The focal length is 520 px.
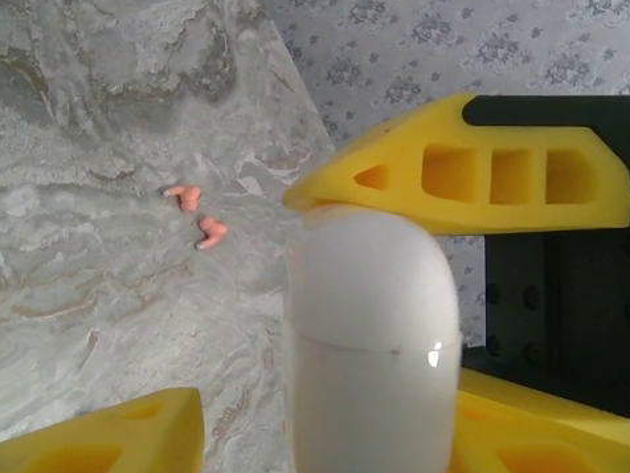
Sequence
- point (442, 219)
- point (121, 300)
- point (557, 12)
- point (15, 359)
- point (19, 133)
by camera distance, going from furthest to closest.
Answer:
point (557, 12) > point (121, 300) > point (19, 133) > point (15, 359) > point (442, 219)

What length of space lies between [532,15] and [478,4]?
0.07 metres

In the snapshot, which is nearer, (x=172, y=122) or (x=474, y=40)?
(x=172, y=122)

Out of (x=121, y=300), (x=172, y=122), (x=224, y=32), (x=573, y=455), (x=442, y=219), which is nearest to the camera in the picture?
(x=573, y=455)

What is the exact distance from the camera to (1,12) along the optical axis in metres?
0.31

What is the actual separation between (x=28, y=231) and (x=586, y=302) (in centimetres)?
27.6

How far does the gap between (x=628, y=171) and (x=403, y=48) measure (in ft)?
2.06

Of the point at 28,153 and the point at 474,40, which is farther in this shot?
the point at 474,40

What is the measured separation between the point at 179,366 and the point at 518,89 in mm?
545

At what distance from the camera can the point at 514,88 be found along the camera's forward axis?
665 millimetres

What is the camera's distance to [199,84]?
0.47 metres

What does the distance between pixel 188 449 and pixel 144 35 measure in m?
0.41

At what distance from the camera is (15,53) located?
308 mm

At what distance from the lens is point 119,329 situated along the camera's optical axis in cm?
32.1

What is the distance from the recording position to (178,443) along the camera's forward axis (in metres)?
0.08

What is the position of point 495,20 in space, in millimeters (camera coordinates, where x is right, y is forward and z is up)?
(223, 635, 266)

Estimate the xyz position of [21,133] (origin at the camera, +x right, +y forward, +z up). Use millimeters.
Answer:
(-173, 298, 61)

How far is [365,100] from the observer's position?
28.65 inches

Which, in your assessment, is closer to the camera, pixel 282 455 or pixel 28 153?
pixel 28 153

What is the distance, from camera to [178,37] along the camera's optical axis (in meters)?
0.46

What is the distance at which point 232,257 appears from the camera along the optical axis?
1.441ft

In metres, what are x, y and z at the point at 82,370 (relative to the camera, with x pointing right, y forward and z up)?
(-0.132, 0.292, -0.076)
